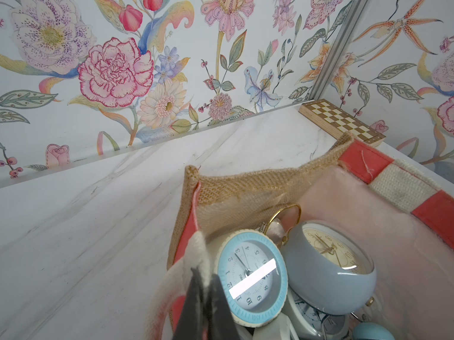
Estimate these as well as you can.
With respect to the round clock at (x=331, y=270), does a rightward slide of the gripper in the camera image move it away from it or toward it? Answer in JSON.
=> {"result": "toward it"}
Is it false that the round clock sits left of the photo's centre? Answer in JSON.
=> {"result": "yes"}
